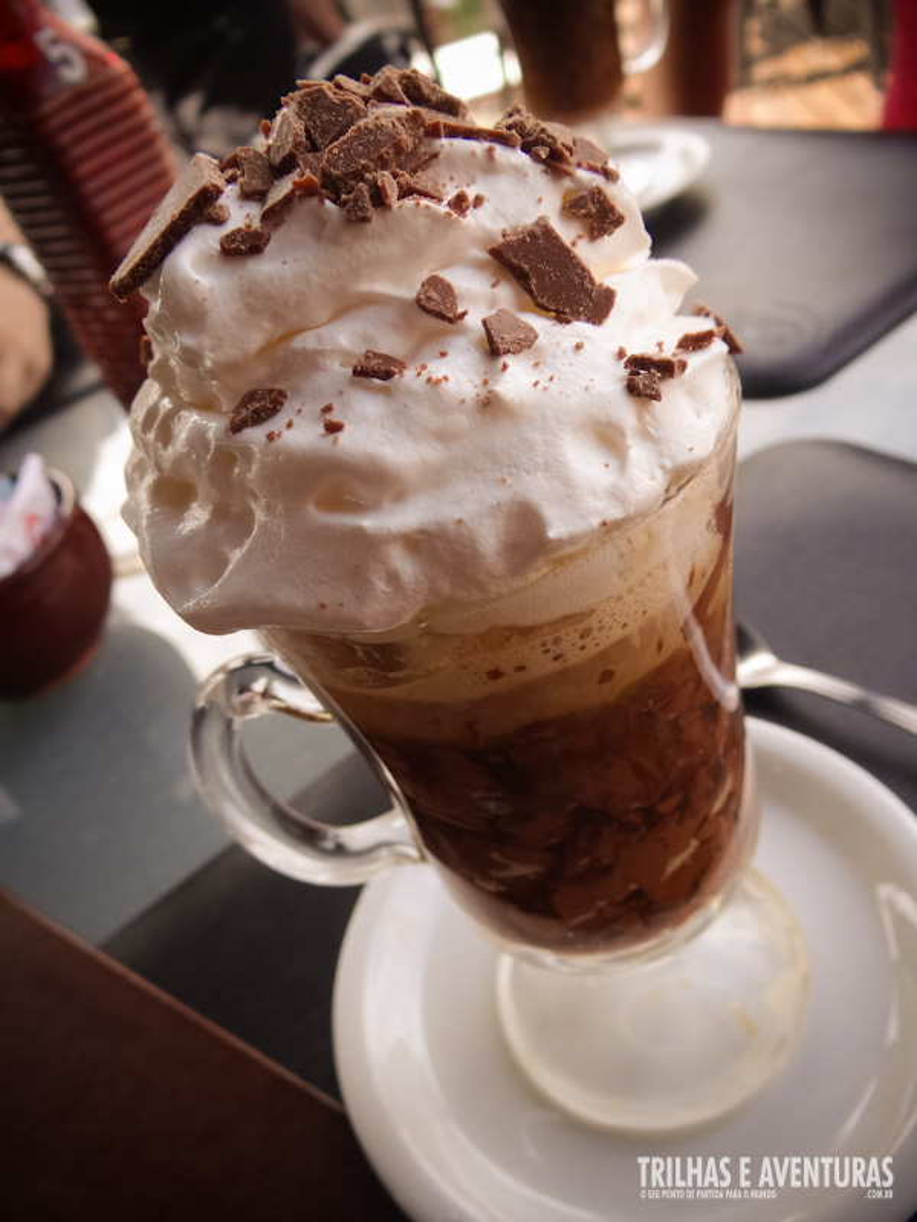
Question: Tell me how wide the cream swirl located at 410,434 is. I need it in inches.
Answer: Approximately 3.3 inches.

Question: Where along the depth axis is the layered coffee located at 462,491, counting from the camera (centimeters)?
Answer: Its depth is about 17.7 centimeters.

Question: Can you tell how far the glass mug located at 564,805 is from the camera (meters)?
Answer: Close to 0.222 meters.

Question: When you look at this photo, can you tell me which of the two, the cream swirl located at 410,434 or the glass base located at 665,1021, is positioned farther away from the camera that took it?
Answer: Looks like the glass base.

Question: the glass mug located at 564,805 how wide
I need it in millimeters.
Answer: 84 millimeters wide.

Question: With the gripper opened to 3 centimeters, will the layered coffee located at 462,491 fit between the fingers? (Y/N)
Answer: N

